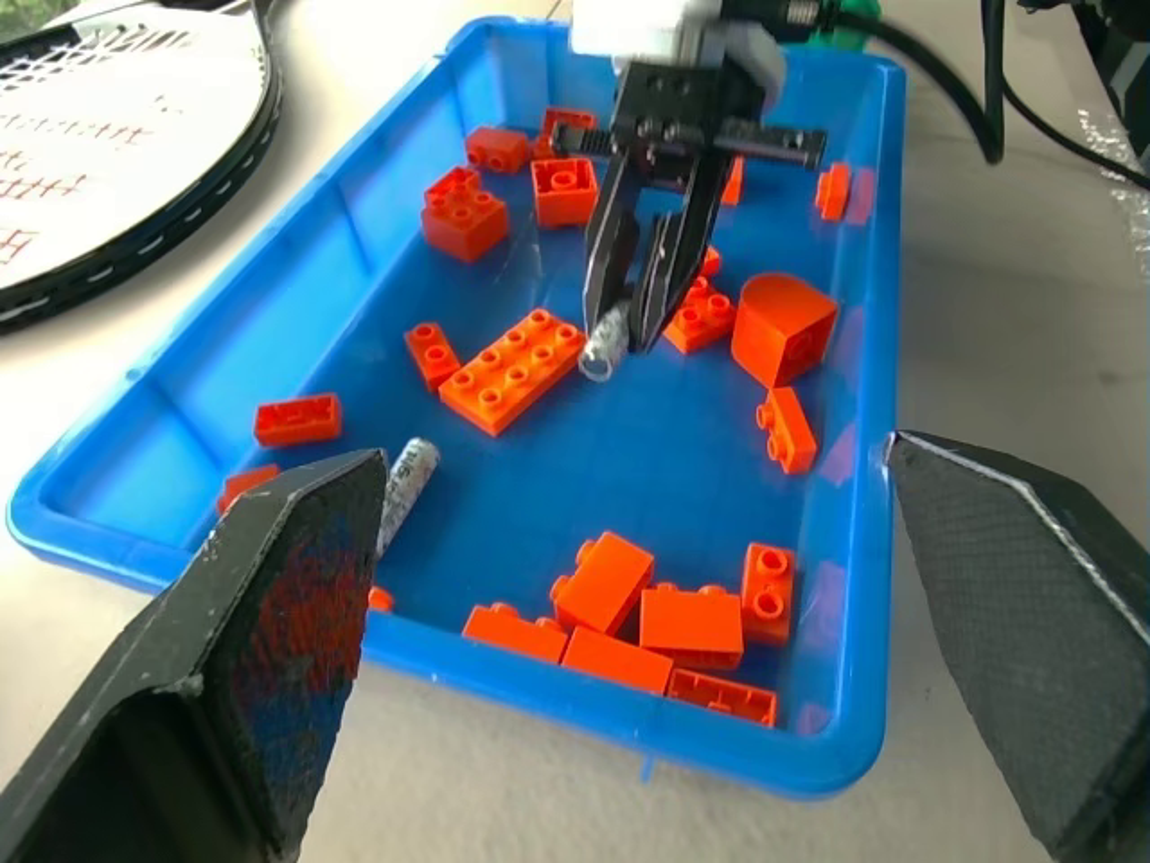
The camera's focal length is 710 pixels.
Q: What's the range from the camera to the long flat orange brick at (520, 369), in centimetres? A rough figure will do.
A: 27
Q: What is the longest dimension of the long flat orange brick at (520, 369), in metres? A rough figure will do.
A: 0.06
